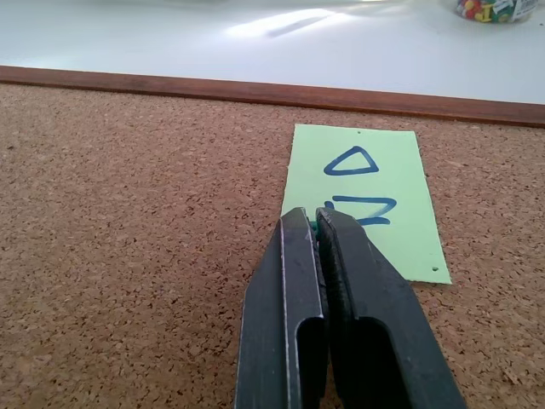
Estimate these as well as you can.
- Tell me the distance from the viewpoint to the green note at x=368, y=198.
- ~5.3 inches
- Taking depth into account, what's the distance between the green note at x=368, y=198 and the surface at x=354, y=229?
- ~2.3 inches
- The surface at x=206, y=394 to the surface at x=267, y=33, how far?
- ~10.8 inches
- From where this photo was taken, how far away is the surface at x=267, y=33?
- ~11.0 inches
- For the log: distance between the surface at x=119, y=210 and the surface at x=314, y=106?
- ~4.4 inches
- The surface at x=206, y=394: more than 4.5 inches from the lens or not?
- no
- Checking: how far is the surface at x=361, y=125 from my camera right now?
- ~6.7 inches
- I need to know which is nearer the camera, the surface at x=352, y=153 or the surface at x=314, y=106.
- the surface at x=352, y=153
